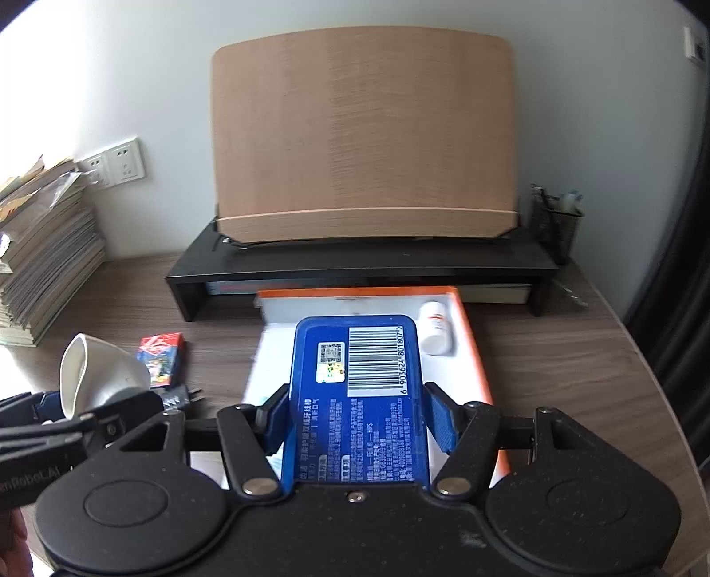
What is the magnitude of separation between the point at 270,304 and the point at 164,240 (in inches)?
14.61

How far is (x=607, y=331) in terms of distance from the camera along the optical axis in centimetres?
35.9

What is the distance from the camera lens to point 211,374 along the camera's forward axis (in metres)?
0.348

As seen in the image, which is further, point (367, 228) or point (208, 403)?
point (367, 228)

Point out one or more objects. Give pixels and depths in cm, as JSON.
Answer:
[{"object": "small white bottle", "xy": [435, 329], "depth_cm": 33.8}, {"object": "blue flat case", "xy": [357, 395], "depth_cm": 12.1}, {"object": "orange-rimmed white box", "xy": [473, 353], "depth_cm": 29.0}, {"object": "tilted wooden board", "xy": [364, 133], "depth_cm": 35.2}, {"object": "black monitor riser", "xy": [355, 260], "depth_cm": 37.1}]

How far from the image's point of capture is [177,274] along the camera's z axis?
374 mm

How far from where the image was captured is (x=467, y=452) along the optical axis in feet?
0.221

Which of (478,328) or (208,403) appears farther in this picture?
(478,328)

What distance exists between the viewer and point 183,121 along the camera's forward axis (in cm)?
43.8

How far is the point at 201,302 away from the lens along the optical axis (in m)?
0.444

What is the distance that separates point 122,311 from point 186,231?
0.205m

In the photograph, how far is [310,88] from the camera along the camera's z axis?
32.9 centimetres

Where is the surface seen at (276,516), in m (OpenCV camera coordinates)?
(-0.014, 0.036, 0.049)

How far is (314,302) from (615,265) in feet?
2.147

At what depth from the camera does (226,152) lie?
36.5 centimetres

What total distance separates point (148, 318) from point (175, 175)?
0.266 meters

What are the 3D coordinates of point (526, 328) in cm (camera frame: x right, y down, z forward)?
(21.2, 2.2, 37.8)

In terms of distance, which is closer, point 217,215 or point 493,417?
point 493,417
